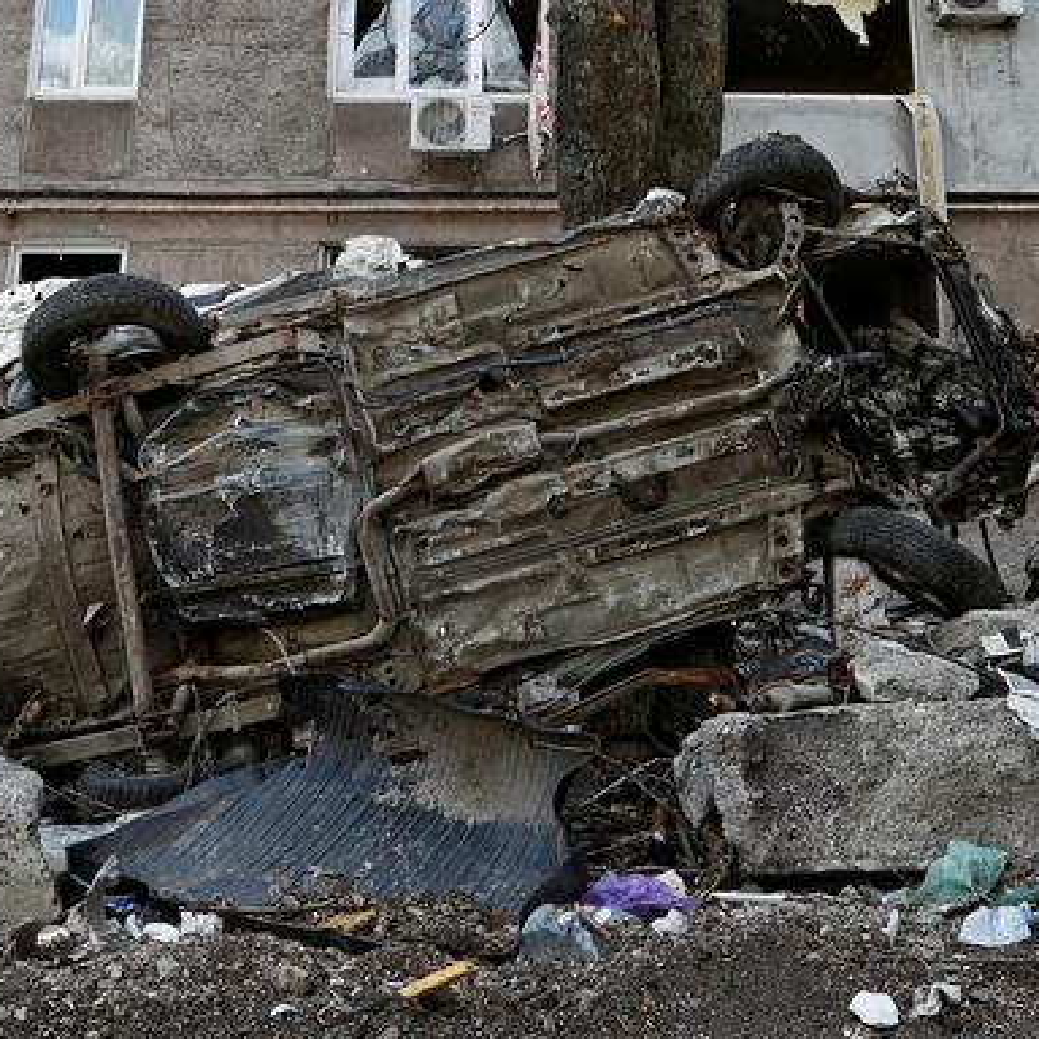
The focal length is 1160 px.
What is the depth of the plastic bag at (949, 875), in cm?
321.3
